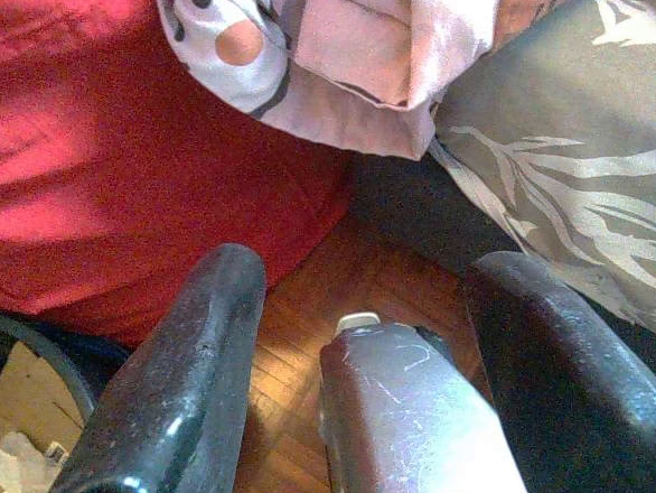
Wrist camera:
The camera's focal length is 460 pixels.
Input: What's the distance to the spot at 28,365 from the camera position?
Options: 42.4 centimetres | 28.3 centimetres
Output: 42.4 centimetres
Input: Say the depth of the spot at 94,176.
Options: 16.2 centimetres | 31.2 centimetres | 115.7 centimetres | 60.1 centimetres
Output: 31.2 centimetres
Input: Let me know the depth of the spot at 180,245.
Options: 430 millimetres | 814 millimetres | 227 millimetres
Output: 430 millimetres
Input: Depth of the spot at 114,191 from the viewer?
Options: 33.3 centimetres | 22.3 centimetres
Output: 33.3 centimetres
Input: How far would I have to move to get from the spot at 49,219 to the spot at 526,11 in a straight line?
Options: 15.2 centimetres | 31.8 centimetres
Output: 31.8 centimetres
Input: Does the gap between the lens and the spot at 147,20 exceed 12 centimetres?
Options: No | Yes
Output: Yes
